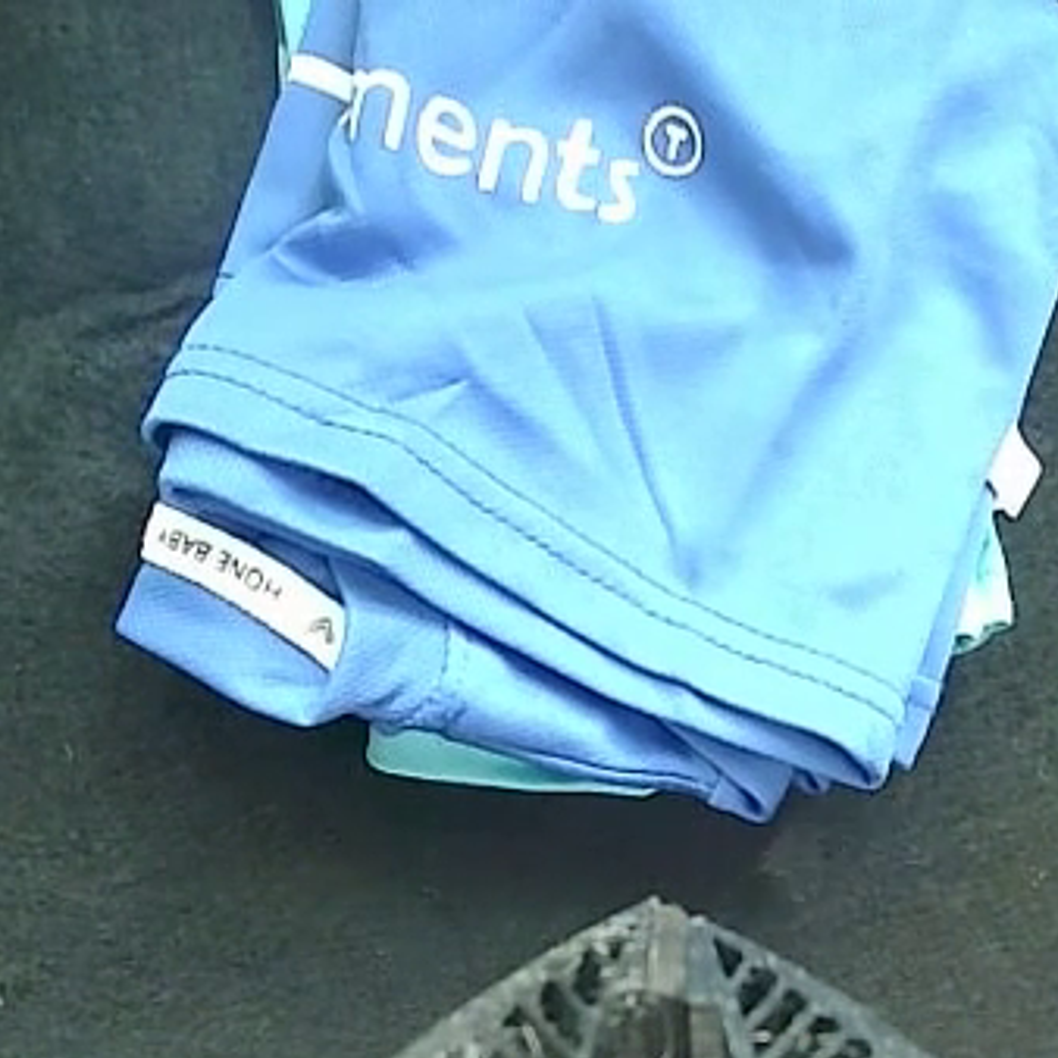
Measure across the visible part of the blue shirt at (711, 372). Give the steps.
Real size ≈ 16.0 cm
Opposite edges: (227, 253), (1005, 445)
Size in pixels = √((1005 − 227)² + (445 − 253)²) = 801 px
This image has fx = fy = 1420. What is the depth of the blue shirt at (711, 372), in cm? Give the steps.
Depth = focal length × real size ÷ size in pixels = 1420 × 16.0 ÷ 801 = 28.4 cm
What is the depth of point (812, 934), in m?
0.328
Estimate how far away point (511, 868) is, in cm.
30.8
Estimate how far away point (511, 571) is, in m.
0.263
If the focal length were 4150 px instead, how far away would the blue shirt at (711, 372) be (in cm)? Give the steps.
Depth = focal length × real size ÷ size in pixels = 4150 × 16.0 ÷ 801 = 82.9 cm
